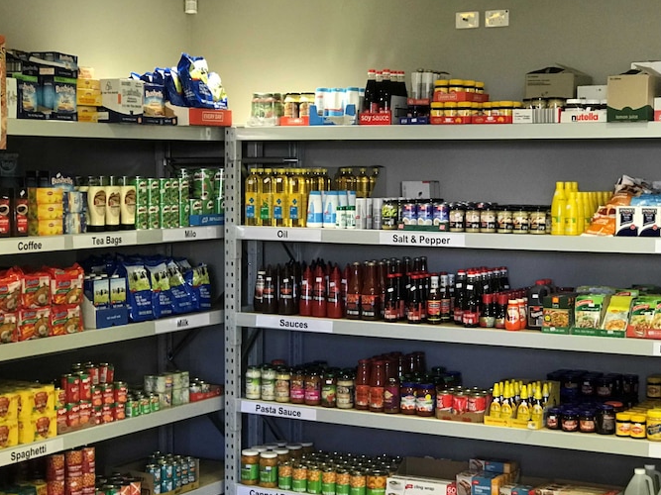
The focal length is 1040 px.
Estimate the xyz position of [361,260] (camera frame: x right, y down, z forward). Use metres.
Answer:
(0.17, 0.08, 5.90)

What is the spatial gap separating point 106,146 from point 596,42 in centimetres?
273

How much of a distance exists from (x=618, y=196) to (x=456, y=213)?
0.78 metres

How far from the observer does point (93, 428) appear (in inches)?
198

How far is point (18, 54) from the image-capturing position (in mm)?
4792

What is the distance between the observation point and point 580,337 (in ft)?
15.6

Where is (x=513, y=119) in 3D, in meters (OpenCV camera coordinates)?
(0.87, -0.61, 4.93)

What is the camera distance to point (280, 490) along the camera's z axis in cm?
559

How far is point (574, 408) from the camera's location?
4.82 meters

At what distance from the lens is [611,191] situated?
201 inches

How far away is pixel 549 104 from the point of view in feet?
16.1

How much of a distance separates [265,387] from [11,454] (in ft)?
5.20

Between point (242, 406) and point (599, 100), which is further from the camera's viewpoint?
point (242, 406)

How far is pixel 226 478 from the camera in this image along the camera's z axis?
5.83 meters

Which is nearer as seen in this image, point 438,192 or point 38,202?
point 38,202

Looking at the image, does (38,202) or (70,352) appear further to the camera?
(70,352)

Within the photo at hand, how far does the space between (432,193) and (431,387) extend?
1072mm

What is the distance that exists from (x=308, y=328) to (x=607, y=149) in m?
1.78

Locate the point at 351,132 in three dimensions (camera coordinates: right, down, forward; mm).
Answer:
(107, -593, 5360)

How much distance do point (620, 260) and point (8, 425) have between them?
118 inches

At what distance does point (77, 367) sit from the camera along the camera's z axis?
5.17 m
